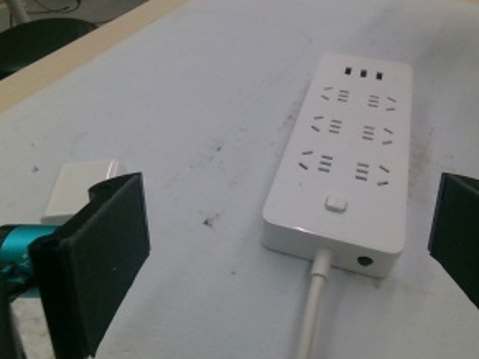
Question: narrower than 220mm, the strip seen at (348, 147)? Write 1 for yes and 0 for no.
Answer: 1

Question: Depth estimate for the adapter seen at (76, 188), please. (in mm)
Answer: About 262mm from the camera.

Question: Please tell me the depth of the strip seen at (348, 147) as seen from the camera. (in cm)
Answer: I'd estimate 26.1cm.

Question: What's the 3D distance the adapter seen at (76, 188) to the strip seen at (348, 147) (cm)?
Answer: It comes to 20.1cm.

